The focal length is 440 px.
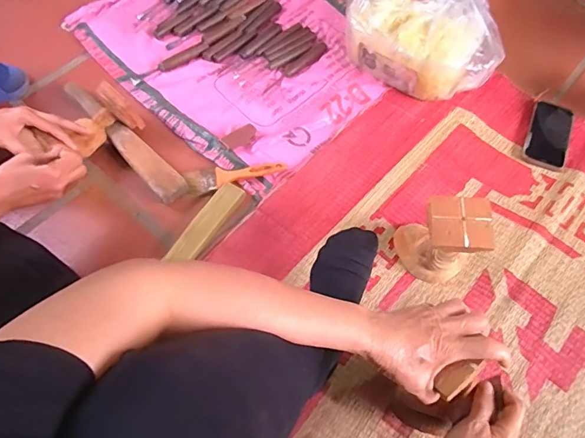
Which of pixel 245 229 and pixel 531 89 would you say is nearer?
pixel 245 229

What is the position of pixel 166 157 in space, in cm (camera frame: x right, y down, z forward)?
(-21.4, -10.6, 77.2)

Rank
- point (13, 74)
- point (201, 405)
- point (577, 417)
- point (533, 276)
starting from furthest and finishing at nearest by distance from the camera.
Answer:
point (13, 74)
point (533, 276)
point (577, 417)
point (201, 405)

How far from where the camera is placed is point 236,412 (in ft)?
0.85

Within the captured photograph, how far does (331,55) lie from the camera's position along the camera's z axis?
2.899ft

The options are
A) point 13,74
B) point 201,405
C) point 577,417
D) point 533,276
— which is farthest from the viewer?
point 13,74

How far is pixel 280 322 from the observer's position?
0.37 m

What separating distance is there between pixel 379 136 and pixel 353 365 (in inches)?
16.16

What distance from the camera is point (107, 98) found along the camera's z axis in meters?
0.76

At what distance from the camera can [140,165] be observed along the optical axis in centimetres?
76.1

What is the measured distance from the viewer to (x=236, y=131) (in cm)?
80.2

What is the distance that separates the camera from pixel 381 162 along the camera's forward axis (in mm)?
767

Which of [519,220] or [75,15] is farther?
[75,15]

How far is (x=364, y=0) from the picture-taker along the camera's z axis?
2.595 feet

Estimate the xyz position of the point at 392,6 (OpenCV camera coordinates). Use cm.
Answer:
(18.2, -38.7, 78.3)

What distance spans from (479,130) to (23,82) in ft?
2.84

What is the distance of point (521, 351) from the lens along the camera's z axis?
611 millimetres

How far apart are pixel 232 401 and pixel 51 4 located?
113.3 centimetres

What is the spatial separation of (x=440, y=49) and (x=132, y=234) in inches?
24.20

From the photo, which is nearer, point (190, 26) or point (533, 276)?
point (533, 276)

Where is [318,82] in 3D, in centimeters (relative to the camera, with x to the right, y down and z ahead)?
(5.2, -26.6, 84.9)

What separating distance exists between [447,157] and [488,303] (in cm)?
26.5

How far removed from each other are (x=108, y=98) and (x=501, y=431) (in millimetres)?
740
